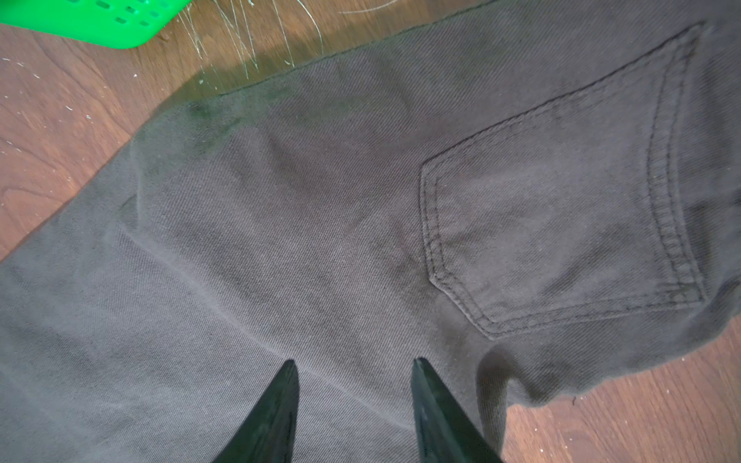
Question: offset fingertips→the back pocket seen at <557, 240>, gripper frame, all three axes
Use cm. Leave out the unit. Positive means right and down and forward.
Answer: 10.9, -1.7, 6.8

